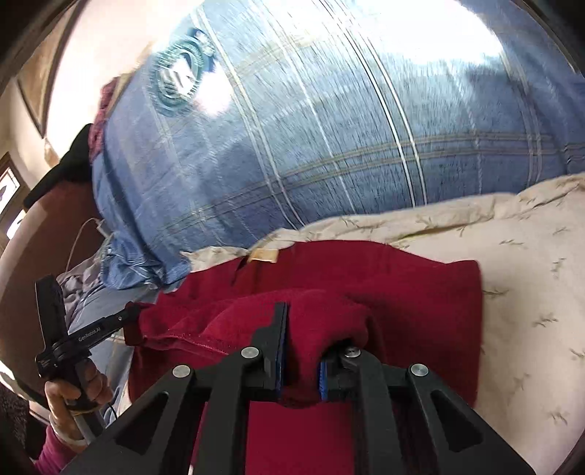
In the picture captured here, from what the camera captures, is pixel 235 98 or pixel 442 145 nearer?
pixel 442 145

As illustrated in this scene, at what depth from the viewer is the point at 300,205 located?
0.807 ft

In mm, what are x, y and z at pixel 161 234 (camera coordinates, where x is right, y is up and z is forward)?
(-251, 27, 371)

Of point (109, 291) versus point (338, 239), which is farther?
point (109, 291)

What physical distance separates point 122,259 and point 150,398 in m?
0.588

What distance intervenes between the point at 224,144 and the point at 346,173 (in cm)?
14.7

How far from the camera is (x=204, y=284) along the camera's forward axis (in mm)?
286

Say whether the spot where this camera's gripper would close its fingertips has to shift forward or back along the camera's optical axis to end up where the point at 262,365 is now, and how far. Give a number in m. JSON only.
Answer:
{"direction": "back", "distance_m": 0.057}

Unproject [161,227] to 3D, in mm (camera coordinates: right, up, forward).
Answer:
(-245, 38, 361)

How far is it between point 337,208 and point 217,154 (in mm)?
158

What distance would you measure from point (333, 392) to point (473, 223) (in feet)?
0.592

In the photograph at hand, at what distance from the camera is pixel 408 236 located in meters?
0.186

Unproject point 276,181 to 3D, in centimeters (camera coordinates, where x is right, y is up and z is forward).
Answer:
(-2.1, 7.4, 24.2)

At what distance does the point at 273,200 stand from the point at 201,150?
0.390 feet

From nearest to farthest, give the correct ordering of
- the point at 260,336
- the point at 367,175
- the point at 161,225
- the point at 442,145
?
the point at 260,336 → the point at 442,145 → the point at 367,175 → the point at 161,225

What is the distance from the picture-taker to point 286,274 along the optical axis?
0.750 ft

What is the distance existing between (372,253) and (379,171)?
0.254 ft

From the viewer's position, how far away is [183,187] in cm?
29.1

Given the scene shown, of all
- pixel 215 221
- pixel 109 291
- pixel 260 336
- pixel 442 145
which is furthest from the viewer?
pixel 109 291

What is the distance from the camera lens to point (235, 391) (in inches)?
2.16

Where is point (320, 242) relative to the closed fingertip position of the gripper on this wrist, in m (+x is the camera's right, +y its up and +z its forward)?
(0.025, 0.043, 0.101)

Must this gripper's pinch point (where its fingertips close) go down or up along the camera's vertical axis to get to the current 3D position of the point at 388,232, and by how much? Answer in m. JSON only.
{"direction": "up", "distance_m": 0.051}

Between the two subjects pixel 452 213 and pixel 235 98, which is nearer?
pixel 452 213

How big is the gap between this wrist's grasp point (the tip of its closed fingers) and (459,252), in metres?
0.135

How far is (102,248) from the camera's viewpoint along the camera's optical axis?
53.7 centimetres

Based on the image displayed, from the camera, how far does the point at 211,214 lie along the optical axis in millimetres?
291

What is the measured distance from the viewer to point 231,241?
11.77 inches
